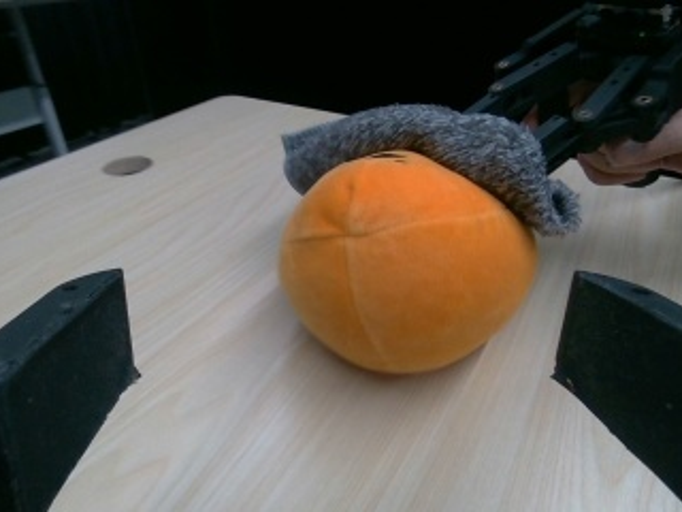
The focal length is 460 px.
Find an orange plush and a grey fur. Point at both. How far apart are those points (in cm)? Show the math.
Orange plush: at (410, 254), depth ≈ 18.7 cm
Grey fur: at (480, 144), depth ≈ 20.9 cm
Difference across the image ≈ 6.2 cm
Depth difference = 20.9 - 18.7 = 2.2 cm
Distance = √(difference across the image² + depth difference²) = √(6.2² + 2.2²) = 6.6 cm
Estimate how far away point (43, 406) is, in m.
0.064
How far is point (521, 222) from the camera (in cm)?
21.4
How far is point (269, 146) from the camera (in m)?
0.506
